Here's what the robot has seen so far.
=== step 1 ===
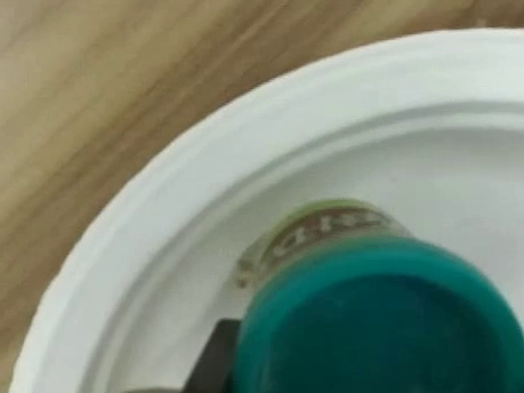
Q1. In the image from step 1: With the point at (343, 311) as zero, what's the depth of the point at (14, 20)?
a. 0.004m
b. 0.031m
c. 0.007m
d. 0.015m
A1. b

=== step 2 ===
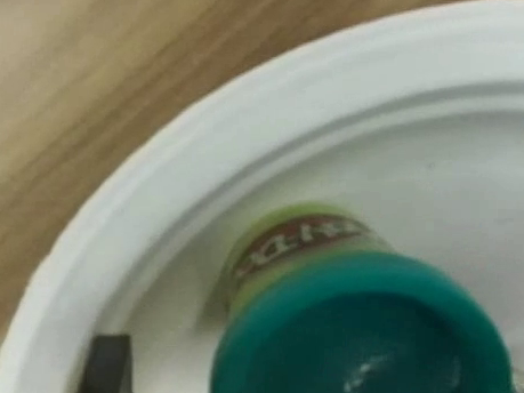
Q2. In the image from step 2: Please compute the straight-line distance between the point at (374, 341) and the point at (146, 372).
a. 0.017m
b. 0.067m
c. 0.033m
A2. b

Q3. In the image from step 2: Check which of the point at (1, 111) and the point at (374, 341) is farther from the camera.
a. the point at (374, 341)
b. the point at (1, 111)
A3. b

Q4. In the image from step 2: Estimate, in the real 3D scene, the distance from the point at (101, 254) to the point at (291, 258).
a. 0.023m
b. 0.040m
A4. b

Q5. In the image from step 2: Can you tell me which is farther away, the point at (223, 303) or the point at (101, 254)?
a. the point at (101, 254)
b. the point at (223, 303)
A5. b

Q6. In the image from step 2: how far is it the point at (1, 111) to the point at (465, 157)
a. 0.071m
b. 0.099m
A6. b

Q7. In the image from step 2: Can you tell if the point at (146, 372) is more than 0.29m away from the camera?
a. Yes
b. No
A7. b

